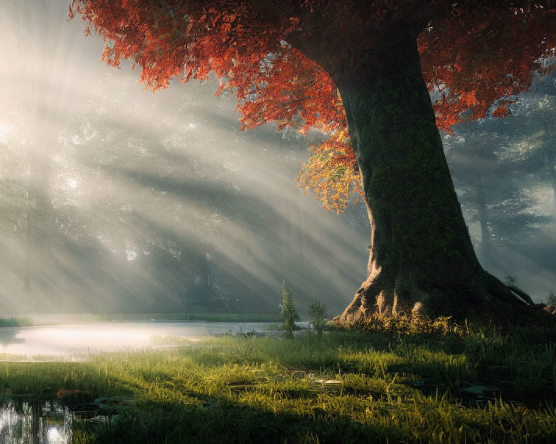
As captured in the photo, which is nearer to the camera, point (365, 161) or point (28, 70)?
point (365, 161)

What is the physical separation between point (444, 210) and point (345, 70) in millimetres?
2955

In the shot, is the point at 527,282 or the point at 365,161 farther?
the point at 527,282

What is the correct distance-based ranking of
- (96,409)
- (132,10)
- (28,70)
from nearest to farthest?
(96,409) → (132,10) → (28,70)

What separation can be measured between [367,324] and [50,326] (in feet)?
33.7

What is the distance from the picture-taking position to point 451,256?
259 inches

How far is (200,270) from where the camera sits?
37.7 metres

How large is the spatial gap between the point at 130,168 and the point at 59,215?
6.85 metres

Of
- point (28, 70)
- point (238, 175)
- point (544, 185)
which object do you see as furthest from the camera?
point (544, 185)

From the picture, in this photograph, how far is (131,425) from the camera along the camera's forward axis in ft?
7.75

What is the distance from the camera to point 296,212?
35.9 meters

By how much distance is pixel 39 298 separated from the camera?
33531mm

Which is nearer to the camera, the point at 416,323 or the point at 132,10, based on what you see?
the point at 416,323

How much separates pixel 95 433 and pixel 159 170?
3236 centimetres

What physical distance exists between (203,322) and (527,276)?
45.4 m

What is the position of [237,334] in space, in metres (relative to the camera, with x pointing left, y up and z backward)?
(0.68, -1.89, -7.79)

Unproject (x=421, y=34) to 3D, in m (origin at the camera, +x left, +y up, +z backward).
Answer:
(-3.06, 4.02, -9.94)

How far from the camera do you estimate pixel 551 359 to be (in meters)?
3.86

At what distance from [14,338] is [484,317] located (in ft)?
27.0

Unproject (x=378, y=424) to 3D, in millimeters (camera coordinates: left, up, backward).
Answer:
(-504, -1012, -2320)

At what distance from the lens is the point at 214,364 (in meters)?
4.18

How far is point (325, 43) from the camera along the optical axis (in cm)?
790

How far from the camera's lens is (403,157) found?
718 cm
